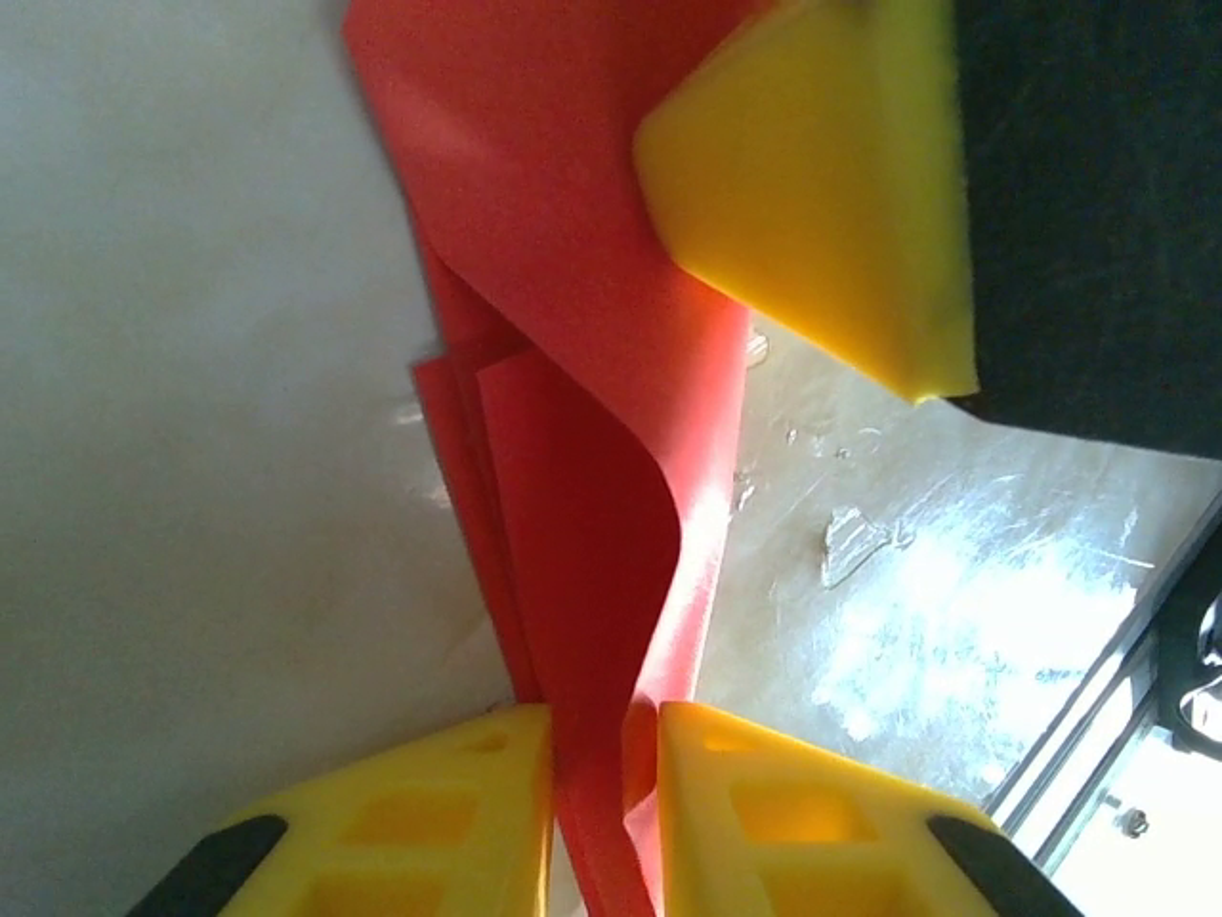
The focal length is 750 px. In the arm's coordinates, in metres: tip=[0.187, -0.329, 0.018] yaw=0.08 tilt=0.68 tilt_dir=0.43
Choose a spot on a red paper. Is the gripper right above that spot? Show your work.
Red paper: pixel (583, 392)
Going straight down, the gripper lands at: (604, 739)
Gap right in the picture ≈ -0.005 m
Gap up in the picture ≈ 0.044 m
Picture right, in the arm's axes = (cos(yaw), sin(yaw)) = (cos(0.08), sin(0.08)) = (0.997, 0.080)
Picture up, in the arm's axes = (-sin(yaw), cos(yaw)) = (-0.080, 0.997)
Move = gap right × picture right + gap up × picture up = -0.005 × (0.997, 0.080) + 0.044 × (-0.080, 0.997) = (-0.009, 0.043) m
New position = tip + move = (0.187, -0.329) + (-0.009, 0.043) = (0.178, -0.286) m
Length of the move = √((-0.009)² + 0.043²) = 0.044 m
Lined up (within 0.02 m)? 0.044 ≥ 0.02, so no
